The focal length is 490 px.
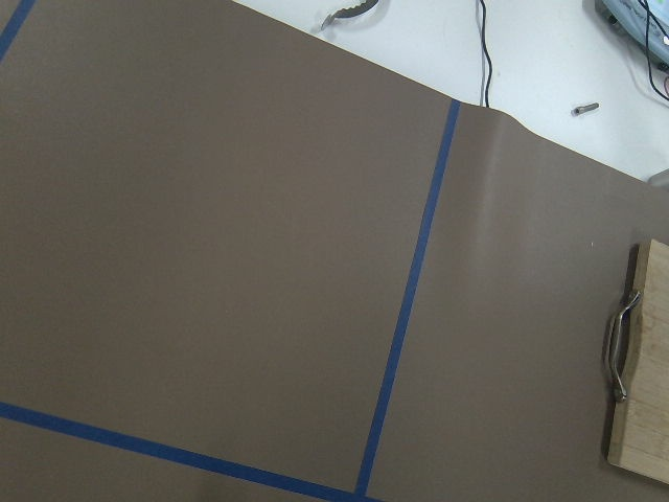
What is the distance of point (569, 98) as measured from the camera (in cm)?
69.0

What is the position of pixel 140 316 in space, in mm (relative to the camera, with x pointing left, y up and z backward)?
(154, -50, -385)

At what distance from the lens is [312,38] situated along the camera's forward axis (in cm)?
47.8

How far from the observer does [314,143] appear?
1.497ft

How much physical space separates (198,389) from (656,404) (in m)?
0.442

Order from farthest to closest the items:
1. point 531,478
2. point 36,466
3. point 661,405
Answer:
1. point 661,405
2. point 531,478
3. point 36,466

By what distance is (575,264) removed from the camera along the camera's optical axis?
50.8 cm

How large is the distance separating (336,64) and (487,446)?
38.9 centimetres

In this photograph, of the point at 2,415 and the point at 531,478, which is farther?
the point at 531,478

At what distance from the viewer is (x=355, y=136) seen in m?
0.470

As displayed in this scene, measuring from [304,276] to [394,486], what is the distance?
0.194m

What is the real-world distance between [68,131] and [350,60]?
0.267 metres

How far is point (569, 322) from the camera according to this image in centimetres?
49.1

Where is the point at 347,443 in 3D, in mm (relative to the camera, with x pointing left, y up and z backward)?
(-11, -160, -409)

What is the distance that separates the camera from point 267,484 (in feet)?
1.265

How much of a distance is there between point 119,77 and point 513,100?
497 millimetres

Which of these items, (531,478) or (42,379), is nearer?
(42,379)

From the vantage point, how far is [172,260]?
0.401m

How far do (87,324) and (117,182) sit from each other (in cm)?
11.7

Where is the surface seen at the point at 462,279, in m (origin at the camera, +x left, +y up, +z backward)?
(-0.123, -0.025, -0.469)

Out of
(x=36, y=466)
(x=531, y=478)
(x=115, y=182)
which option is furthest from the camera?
(x=531, y=478)

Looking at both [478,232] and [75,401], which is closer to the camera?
[75,401]

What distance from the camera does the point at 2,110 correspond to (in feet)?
1.277
